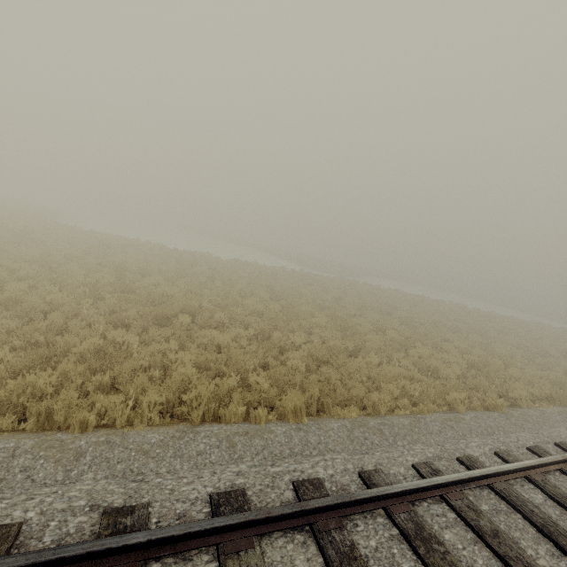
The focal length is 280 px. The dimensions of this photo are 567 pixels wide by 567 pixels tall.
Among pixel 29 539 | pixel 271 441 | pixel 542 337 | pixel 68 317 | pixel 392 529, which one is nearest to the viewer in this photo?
pixel 29 539

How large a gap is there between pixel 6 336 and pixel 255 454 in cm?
632

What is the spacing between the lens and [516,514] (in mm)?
4113

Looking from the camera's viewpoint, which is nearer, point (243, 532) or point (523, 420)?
point (243, 532)

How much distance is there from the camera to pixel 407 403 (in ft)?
23.4

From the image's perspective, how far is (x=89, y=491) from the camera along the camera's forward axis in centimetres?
313

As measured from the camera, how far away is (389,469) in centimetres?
441

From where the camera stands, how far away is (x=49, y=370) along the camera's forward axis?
504 centimetres

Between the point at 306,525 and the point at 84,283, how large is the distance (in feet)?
39.6

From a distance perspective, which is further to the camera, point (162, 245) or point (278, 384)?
point (162, 245)

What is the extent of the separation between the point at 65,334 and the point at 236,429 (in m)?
5.27

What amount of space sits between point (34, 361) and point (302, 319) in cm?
950

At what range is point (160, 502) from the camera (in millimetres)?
3141

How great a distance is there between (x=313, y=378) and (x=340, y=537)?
15.4 feet

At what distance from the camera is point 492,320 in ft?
88.2

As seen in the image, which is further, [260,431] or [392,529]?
[260,431]

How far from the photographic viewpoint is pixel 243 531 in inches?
117

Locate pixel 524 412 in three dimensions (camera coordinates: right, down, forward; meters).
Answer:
(6.82, 3.64, 8.01)

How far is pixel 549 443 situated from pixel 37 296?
46.4 ft

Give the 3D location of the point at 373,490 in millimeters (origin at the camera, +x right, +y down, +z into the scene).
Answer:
(1164, 2678, 3670)

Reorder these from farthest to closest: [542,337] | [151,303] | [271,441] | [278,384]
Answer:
[542,337]
[151,303]
[278,384]
[271,441]

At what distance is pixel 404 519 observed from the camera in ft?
11.7

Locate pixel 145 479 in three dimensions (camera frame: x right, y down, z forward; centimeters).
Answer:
(-168, 239, 345)
